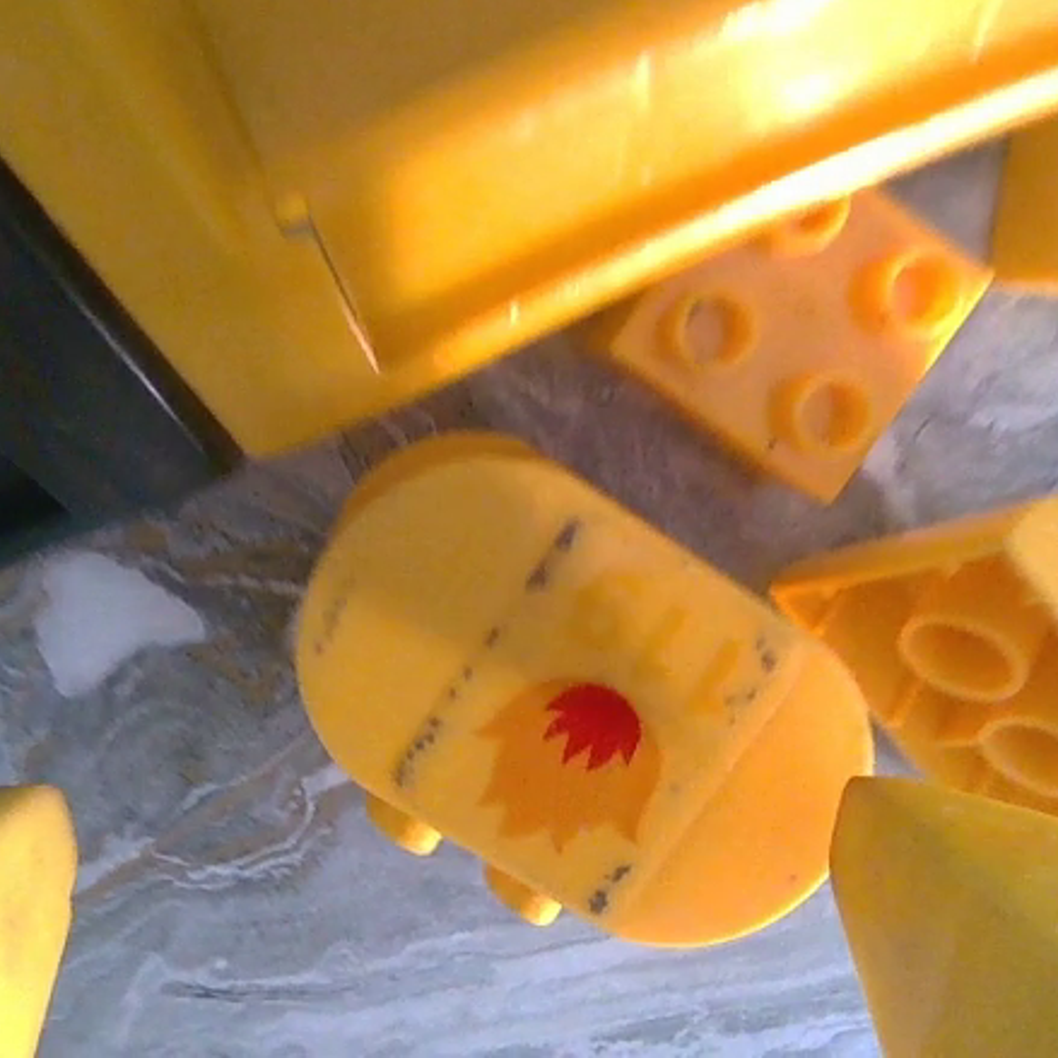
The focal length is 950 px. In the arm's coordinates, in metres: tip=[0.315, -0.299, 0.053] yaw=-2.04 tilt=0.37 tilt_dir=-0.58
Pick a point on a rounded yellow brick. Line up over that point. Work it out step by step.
Rounded yellow brick: pixel (582, 697)
Going straight down, the gripper lands at: (447, 819)
Gap right in the picture ≈ 0.014 m
Gap up in the picture ≈ 0.013 m
Picture right, in the arm's axes = (cos(yaw), sin(yaw)) = (cos(-2.04), sin(-2.04)) = (-0.452, -0.892)
Picture up, in the arm's axes = (-sin(yaw), cos(yaw)) = (0.892, -0.452)
Move = gap right * picture right + gap up * picture up = 0.014 * (-0.452, -0.892) + 0.013 * (0.892, -0.452) = (0.005, -0.018) m
Goal = tip + move = (0.315, -0.299) + (0.005, -0.018) = (0.320, -0.317) m
Length of the move = sqrt(0.005^2 + (-0.018)^2) = 0.019 m
Lined up before the move (within 0.02 m)? 0.019 < 0.02, so yes
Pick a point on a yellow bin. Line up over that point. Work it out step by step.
Yellow bin: pixel (377, 119)
Going straight down, the gripper lands at: (447, 819)
Gap right in the picture ≈ -0.007 m
Gap up in the picture ≈ 0.064 m
Picture right, in the arm's axes = (cos(yaw), sin(yaw)) = (cos(-2.04), sin(-2.04)) = (-0.452, -0.892)
Picture up, in the arm's axes = (-sin(yaw), cos(yaw)) = (0.892, -0.452)
Move = gap right * picture right + gap up * picture up = -0.007 * (-0.452, -0.892) + 0.064 * (0.892, -0.452) = (0.060, -0.023) m
Goal = tip + move = (0.315, -0.299) + (0.060, -0.023) = (0.375, -0.322) m
Length of the move = sqrt(0.060^2 + (-0.023)^2) = 0.064 m
Lined up before the move (within 0.02 m)? 0.064 >= 0.02, so no
